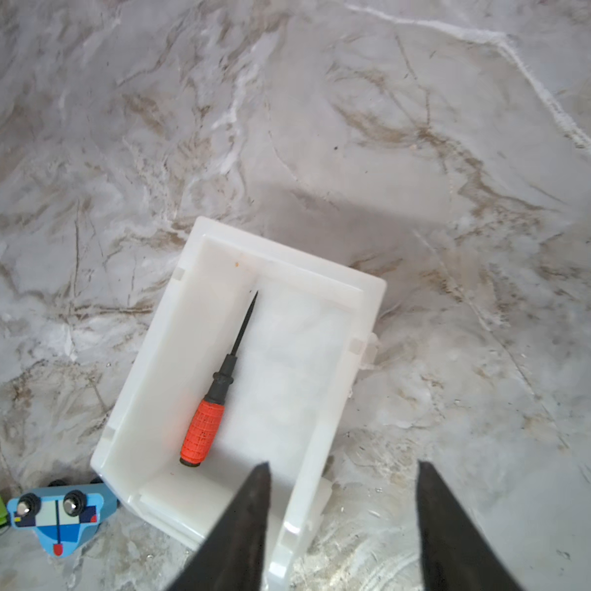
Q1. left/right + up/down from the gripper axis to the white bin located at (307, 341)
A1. 3.1 cm left, then 5.4 cm down

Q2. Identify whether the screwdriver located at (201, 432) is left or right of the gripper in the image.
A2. left

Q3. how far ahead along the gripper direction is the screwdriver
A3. 10.5 cm

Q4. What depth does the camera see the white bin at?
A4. 25.1 cm

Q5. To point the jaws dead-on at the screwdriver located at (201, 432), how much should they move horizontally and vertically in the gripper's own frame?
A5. 10.2 cm left, then 9.7 cm down

